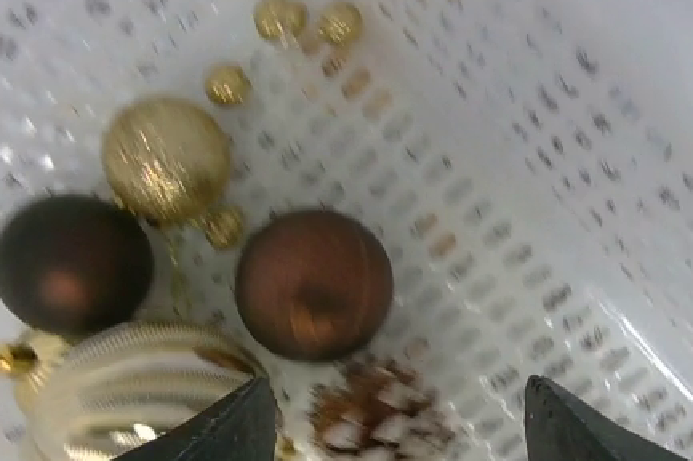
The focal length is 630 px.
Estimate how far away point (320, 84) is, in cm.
20.5
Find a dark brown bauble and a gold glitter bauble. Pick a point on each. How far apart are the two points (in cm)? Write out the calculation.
Dark brown bauble: at (71, 261), depth ≈ 19.1 cm
Gold glitter bauble: at (167, 159), depth ≈ 18.7 cm
Gap in the image plane ≈ 4.3 cm
Depth gap = 19.1 - 18.7 = 0.4 cm
Distance = √(gap in the image plane² + depth gap²) = √(4.3² + 0.4²) = 4.3 cm
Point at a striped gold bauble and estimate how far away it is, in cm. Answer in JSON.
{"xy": [125, 389], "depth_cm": 16.5}
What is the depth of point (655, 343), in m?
0.208
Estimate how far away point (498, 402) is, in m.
0.222
